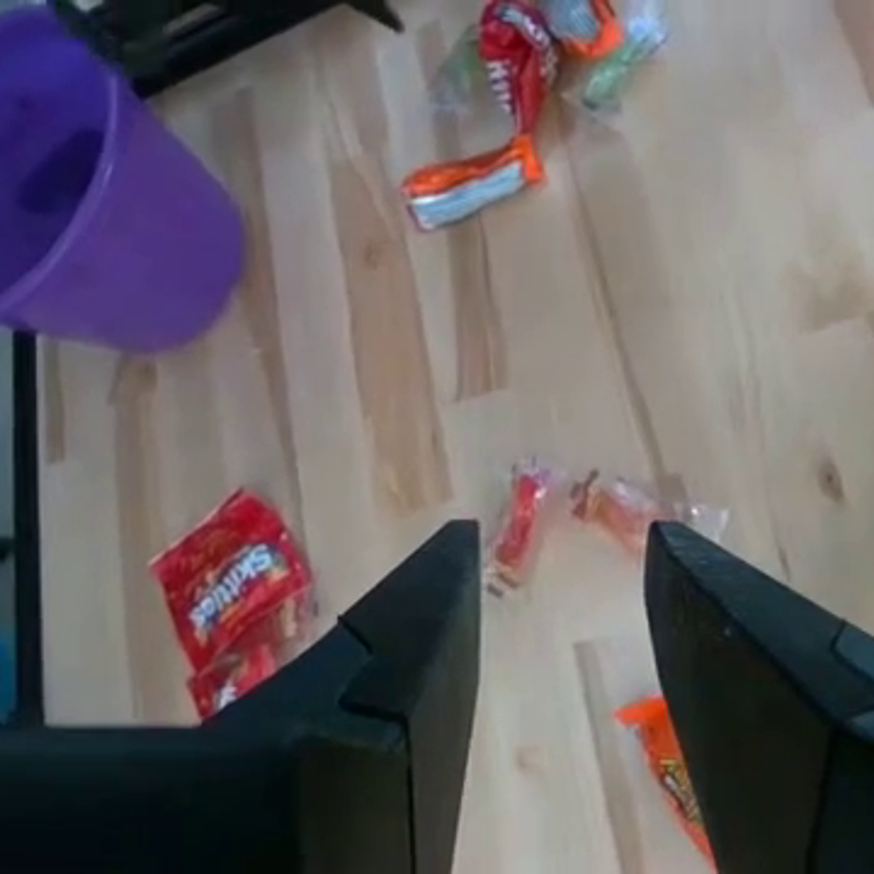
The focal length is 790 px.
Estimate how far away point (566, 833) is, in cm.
34.3
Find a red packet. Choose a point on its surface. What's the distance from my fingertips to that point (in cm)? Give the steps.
Where the fingertips would meet: at (584, 566), depth ≈ 10.9 cm
Red packet: at (229, 571), depth ≈ 41.8 cm
Ahead = object depth - fingertip depth = 41.8 - 10.9 = 30.9 cm
Right of the fingertips ≈ -15.8 cm
Down from the fingertips ≈ 5.6 cm
Distance = √(ahead² + right² + down²) = √(30.9² + (-15.8)² + 5.6²) = 35.2 cm
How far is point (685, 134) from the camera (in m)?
0.396
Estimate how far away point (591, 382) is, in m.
0.385
